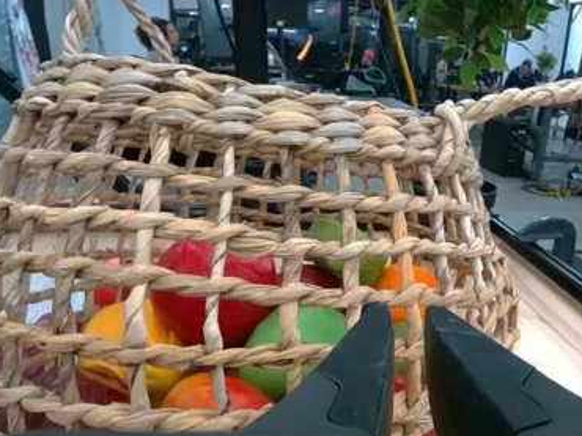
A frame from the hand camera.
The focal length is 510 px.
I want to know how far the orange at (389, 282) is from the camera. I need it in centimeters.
21 cm

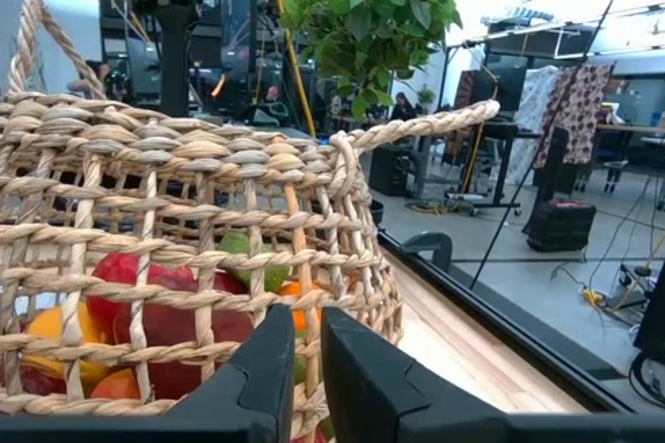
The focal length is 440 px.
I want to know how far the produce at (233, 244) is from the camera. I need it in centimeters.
20 cm

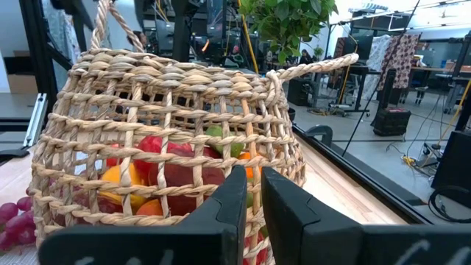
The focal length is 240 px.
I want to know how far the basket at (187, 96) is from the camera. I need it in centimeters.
20 cm

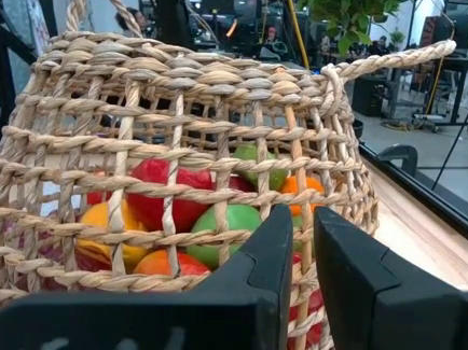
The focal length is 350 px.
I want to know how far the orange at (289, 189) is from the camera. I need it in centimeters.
21 cm

